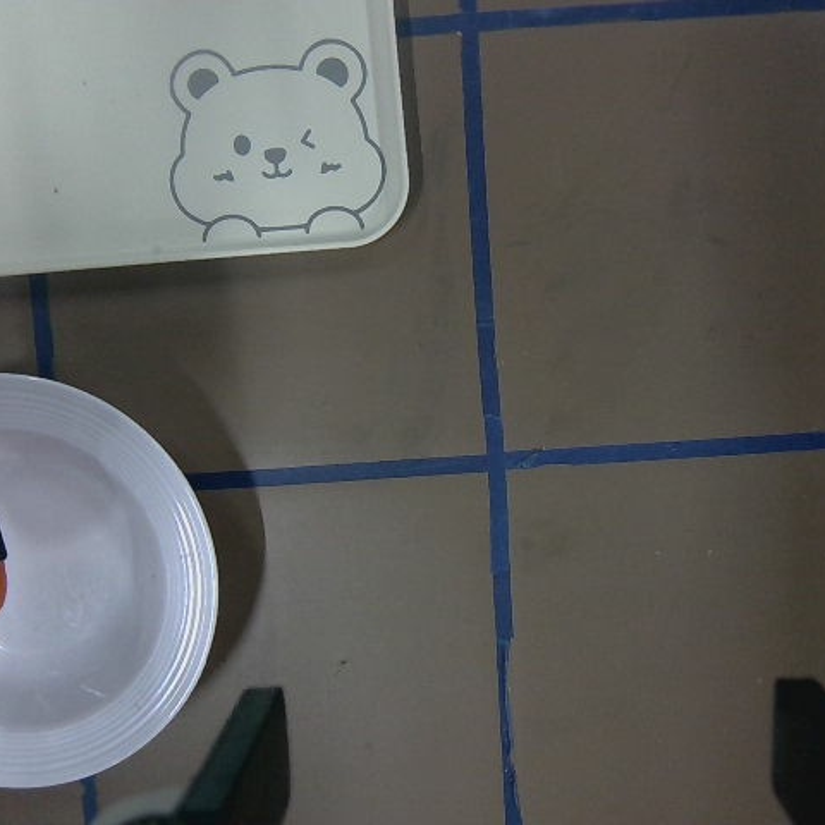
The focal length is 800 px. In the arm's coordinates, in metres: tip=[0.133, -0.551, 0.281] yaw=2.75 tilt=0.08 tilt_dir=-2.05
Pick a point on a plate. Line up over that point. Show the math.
Plate: at (43, 696)
Going straight down, the gripper lands at: (485, 501)
Error right in the picture ≈ -0.250 m
Error up in the picture ≈ -0.103 m
Picture right, in the arm's axes = (cos(yaw), sin(yaw)) = (cos(2.75), sin(2.75)) = (-0.924, 0.382)
Picture up, in the arm's axes = (-sin(yaw), cos(yaw)) = (-0.382, -0.924)
Move = error right · picture right + error up · picture up = -0.250 · (-0.924, 0.382) + (-0.103) · (-0.382, -0.924) = (0.270, 0.000) m
Goal = tip + move = (0.133, -0.551) + (0.270, 0.000) = (0.403, -0.551) m
Length of the move = √(0.270² + 0.000²) = 0.270 m
Lined up before moving (within 0.02 m)? 0.270 ≥ 0.02, so no
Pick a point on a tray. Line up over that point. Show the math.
Tray: at (109, 133)
Going straight down, the gripper lands at: (485, 501)
Error right in the picture ≈ -0.199 m
Error up in the picture ≈ 0.206 m
Picture right, in the arm's axes = (cos(yaw), sin(yaw)) = (cos(2.75), sin(2.75)) = (-0.924, 0.382)
Picture up, in the arm's axes = (-sin(yaw), cos(yaw)) = (-0.382, -0.924)
Move = error right · picture right + error up · picture up = -0.199 · (-0.924, 0.382) + 0.206 · (-0.382, -0.924) = (0.105, -0.266) m
Goal = tip + move = (0.133, -0.551) + (0.105, -0.266) = (0.238, -0.817) m
Length of the move = √(0.105² + (-0.266)²) = 0.286 m
Lined up before moving (within 0.02 m)? 0.286 ≥ 0.02, so no
